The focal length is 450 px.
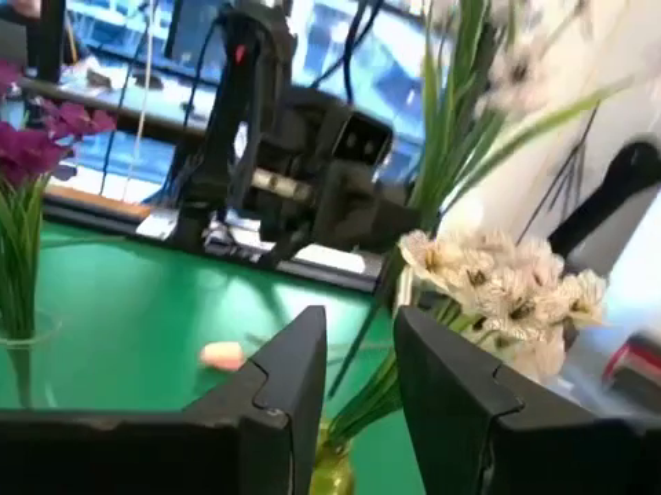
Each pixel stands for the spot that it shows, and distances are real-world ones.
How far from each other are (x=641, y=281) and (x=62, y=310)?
3.41 metres

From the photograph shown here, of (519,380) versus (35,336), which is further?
(35,336)

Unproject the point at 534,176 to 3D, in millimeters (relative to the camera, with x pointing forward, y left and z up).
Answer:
(2919, -1325, 460)

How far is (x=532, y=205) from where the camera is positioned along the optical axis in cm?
297.5

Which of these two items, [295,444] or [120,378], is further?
[120,378]

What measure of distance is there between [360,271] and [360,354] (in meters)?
0.27

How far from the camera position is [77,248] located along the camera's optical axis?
0.70 metres

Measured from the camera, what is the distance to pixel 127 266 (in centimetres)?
70.0

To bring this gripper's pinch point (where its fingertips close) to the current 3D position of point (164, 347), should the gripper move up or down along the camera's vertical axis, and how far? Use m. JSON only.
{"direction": "down", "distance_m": 0.106}

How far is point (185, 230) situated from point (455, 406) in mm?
773

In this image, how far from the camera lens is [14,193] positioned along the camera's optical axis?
262mm

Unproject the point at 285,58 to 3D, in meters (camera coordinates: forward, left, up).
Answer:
(0.498, 0.050, 0.212)

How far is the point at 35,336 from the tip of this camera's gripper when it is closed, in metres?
0.28

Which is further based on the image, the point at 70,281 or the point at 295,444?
the point at 70,281

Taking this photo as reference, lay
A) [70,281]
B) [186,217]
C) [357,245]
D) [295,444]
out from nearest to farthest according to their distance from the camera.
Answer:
1. [295,444]
2. [357,245]
3. [70,281]
4. [186,217]

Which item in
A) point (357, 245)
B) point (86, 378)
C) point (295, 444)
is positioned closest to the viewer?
point (295, 444)

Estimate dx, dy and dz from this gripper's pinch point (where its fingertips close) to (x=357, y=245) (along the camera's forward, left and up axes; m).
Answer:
(0.216, -0.012, 0.022)

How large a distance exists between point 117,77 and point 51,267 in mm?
810

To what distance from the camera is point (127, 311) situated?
0.59 metres

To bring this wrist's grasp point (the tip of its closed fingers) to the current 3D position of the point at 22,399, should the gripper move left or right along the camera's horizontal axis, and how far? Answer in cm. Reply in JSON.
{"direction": "left", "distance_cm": 22.8}

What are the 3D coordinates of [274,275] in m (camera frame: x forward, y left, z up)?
(0.841, 0.106, -0.053)

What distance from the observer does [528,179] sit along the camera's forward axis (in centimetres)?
293.8

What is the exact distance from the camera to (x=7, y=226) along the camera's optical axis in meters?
0.27

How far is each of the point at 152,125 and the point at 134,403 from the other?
0.79 m

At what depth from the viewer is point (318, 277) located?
2.840 feet

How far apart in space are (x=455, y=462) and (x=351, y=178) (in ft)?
0.88

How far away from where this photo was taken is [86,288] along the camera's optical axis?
61.3 cm
